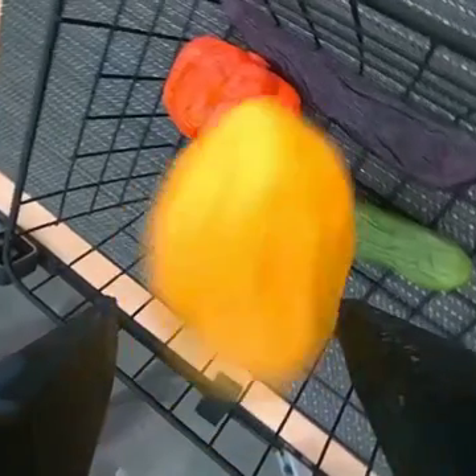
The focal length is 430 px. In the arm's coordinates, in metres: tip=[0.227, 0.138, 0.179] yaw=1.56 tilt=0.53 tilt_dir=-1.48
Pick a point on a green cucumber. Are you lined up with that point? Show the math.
Green cucumber: at (398, 245)
Spot straight below the gripper: (236, 310)
Offset right in the image ≈ 0.026 m
Offset up in the image ≈ -0.036 m, after correcting for the viewing angle (in raw pixels, the point is above the landing spot)
Image right, in the arm's axes = (cos(yaw), sin(yaw)) = (cos(1.56), sin(1.56)) = (0.011, 1.000)
Image up, in the arm's axes = (-sin(yaw), cos(yaw)) = (-1.000, 0.011)
Move = offset right · image right + offset up · image up = 0.026 · (0.011, 1.000) + (-0.036) · (-1.000, 0.011) = (0.036, 0.026) m
Target = tip + move = (0.227, 0.138) + (0.036, 0.026) = (0.263, 0.164) m
Length of the move = √(0.036² + 0.026²) = 0.044 m
Lined up (within 0.02 m)? 0.044 ≥ 0.02, so no
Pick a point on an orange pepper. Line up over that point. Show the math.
Orange pepper: at (218, 77)
Spot straight below the gripper: (236, 310)
Offset right in the image ≈ -0.068 m
Offset up in the image ≈ 0.049 m
Image right, in the arm's axes = (cos(yaw), sin(yaw)) = (cos(1.56), sin(1.56)) = (0.011, 1.000)
Image up, in the arm's axes = (-sin(yaw), cos(yaw)) = (-1.000, 0.011)
Move = offset right · image right + offset up · image up = -0.068 · (0.011, 1.000) + 0.049 · (-1.000, 0.011) = (-0.050, -0.067) m
Target = tip + move = (0.227, 0.138) + (-0.050, -0.067) = (0.177, 0.071) m
Length of the move = √((-0.050)² + (-0.067)²) = 0.084 m
Lined up before moving (within 0.02 m)? 0.084 ≥ 0.02, so no
